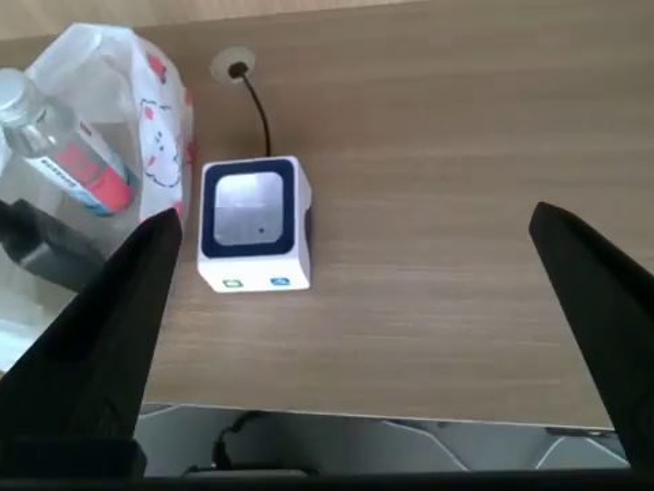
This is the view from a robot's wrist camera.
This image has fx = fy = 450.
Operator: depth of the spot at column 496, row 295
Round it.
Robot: roughly 40cm
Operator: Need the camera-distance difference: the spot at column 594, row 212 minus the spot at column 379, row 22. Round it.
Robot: roughly -13cm
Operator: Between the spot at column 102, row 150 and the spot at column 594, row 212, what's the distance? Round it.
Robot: roughly 45cm
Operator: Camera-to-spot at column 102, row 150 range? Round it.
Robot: roughly 39cm
